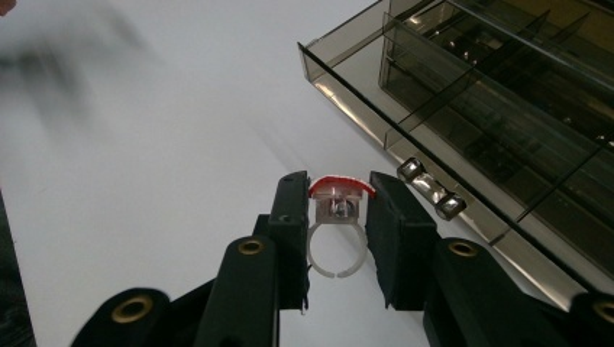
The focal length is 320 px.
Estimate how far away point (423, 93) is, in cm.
24.4
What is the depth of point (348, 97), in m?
0.174
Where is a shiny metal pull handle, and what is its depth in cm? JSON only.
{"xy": [446, 200], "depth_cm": 14.1}
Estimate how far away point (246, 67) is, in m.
0.324
